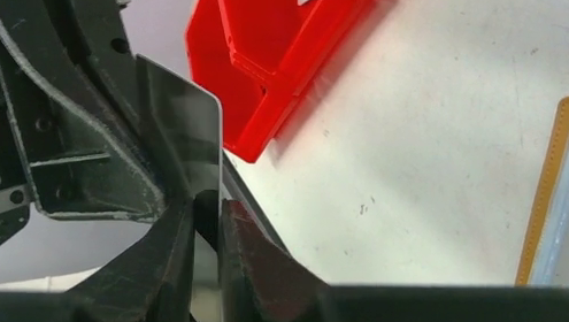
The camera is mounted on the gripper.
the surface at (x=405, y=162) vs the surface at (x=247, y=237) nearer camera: The surface at (x=247, y=237)
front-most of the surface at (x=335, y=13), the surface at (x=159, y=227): The surface at (x=159, y=227)
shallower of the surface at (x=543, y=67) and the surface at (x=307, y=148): The surface at (x=543, y=67)
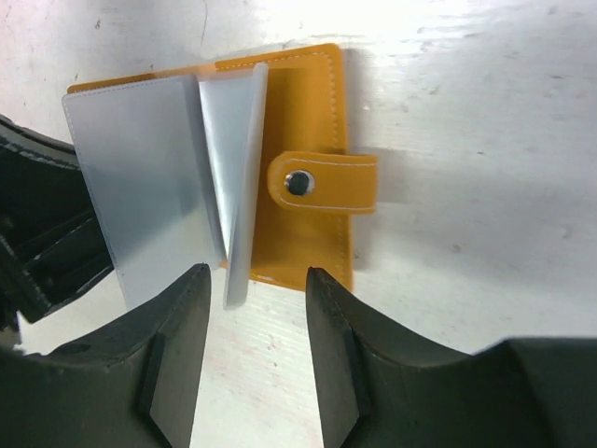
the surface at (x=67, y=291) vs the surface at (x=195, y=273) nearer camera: The surface at (x=195, y=273)
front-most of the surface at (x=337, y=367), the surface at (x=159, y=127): The surface at (x=337, y=367)
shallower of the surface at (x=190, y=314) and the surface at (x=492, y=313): The surface at (x=190, y=314)
